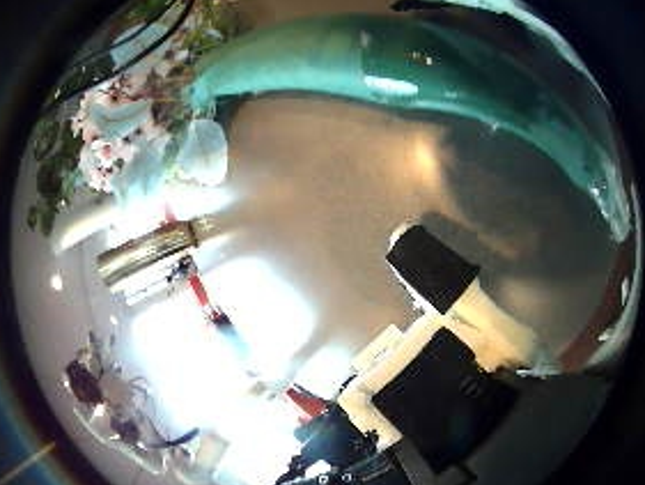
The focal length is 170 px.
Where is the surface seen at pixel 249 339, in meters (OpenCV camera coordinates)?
(-0.212, 0.275, 0.431)

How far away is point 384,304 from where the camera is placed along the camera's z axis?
0.333ft

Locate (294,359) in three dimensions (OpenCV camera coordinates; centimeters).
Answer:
(-4.7, 19.7, 25.4)

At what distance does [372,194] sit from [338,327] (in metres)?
0.115

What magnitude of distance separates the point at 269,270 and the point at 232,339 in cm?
117.7

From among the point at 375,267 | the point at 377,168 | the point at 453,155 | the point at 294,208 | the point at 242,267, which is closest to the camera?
the point at 453,155

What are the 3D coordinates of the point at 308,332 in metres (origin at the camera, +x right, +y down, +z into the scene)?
(-0.016, 0.100, 0.180)

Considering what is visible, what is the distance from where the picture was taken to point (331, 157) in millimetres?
89

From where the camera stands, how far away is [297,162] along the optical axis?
0.344ft

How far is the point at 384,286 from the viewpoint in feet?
0.318

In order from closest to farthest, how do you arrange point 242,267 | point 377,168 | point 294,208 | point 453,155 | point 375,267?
point 453,155 < point 377,168 < point 375,267 < point 294,208 < point 242,267

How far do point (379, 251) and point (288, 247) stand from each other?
80 millimetres

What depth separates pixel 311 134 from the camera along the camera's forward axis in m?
0.091

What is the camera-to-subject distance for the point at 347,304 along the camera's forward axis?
0.123 meters

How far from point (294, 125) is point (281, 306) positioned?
0.185 m

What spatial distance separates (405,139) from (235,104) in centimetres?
15.4

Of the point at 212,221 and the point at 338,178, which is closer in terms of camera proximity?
the point at 338,178

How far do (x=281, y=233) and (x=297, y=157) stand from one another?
0.209 feet

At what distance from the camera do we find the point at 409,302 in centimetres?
9.0

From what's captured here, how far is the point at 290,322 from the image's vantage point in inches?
7.88

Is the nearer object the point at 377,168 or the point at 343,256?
the point at 377,168

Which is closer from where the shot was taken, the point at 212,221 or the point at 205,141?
the point at 205,141

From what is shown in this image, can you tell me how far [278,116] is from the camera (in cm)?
9.9
